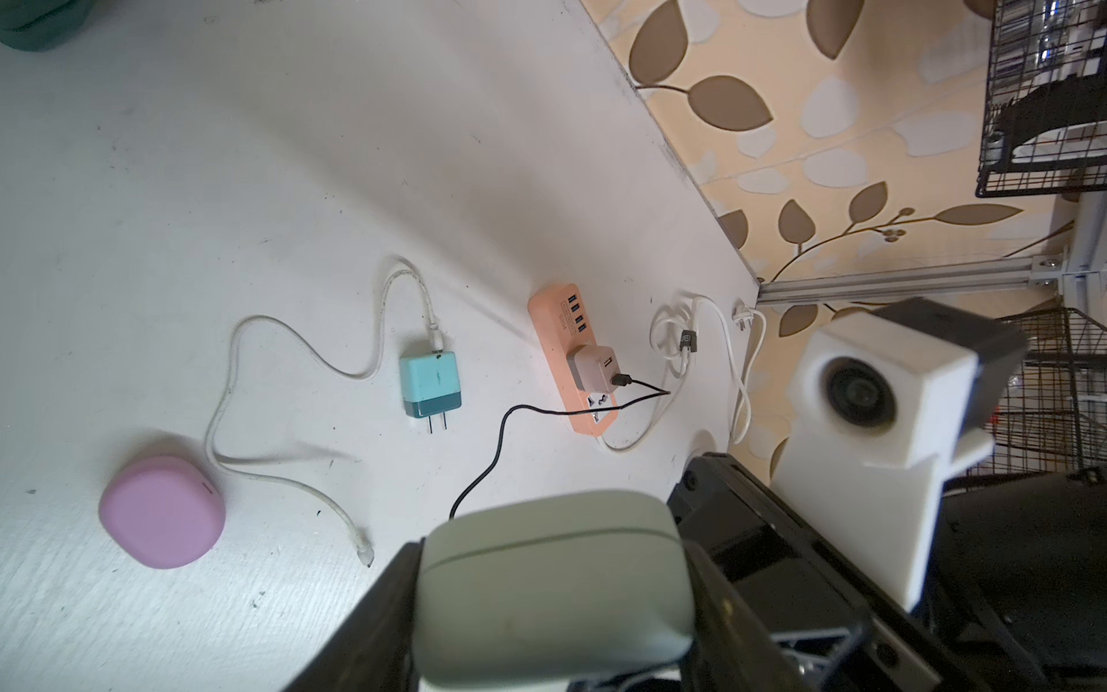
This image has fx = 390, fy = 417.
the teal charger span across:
4 centimeters
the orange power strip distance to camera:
39 centimeters
